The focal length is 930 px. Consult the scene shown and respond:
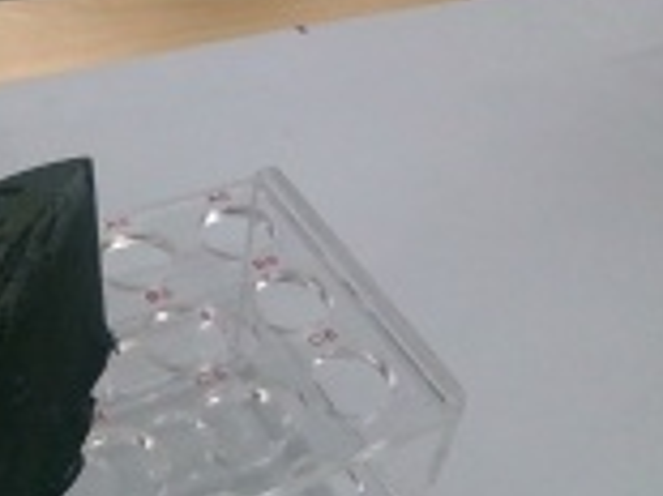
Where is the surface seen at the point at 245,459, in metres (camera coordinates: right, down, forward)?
(-0.015, 0.038, 0.167)

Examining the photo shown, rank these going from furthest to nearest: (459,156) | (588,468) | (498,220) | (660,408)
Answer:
(459,156) > (498,220) > (660,408) > (588,468)

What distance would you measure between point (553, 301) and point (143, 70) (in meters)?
0.19

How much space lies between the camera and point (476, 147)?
373mm

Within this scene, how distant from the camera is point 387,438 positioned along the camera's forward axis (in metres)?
0.17

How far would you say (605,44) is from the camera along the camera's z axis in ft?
1.49

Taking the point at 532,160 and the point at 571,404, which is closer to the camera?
the point at 571,404

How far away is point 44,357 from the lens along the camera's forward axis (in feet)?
0.27

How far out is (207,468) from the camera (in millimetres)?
165

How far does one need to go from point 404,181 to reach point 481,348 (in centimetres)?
8.4

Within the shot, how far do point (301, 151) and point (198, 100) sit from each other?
5.0cm

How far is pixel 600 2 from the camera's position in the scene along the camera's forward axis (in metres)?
0.49

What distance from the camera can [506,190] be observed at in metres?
0.35

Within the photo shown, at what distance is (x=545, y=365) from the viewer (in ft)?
0.95

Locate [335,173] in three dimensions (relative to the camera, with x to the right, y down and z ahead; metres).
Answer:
(0.002, -0.028, 0.348)

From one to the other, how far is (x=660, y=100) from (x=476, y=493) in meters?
0.24

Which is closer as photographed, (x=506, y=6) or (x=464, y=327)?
(x=464, y=327)
